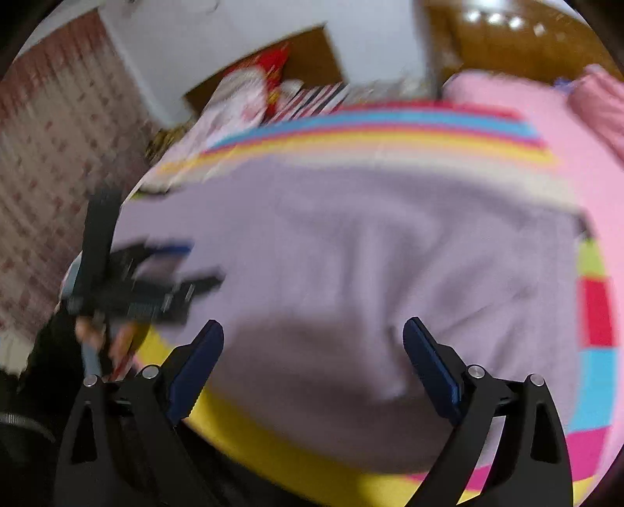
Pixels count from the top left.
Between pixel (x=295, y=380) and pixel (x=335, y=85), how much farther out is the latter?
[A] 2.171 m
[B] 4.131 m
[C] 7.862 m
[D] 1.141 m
[D] 1.141 m
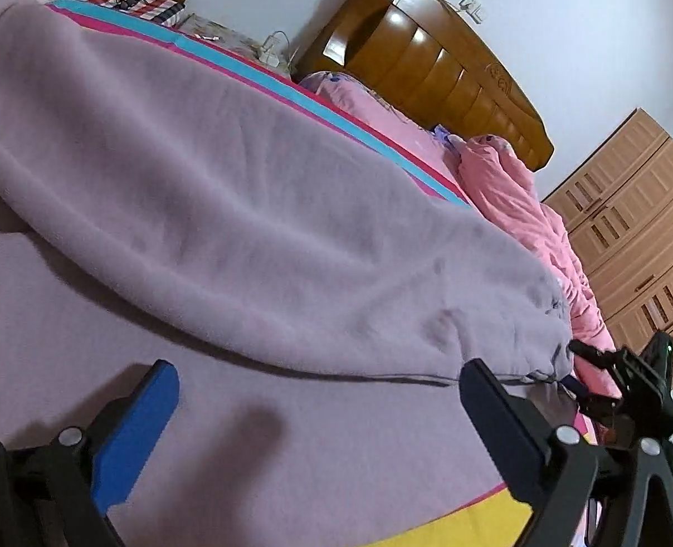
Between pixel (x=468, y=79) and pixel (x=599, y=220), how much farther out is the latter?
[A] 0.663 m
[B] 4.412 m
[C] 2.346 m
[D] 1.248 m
[A] 0.663 m
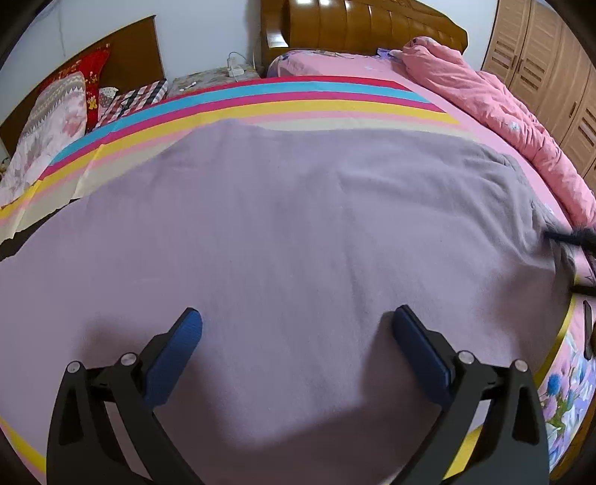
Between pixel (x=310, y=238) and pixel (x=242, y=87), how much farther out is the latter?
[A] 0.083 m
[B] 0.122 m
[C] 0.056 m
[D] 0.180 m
[D] 0.180 m
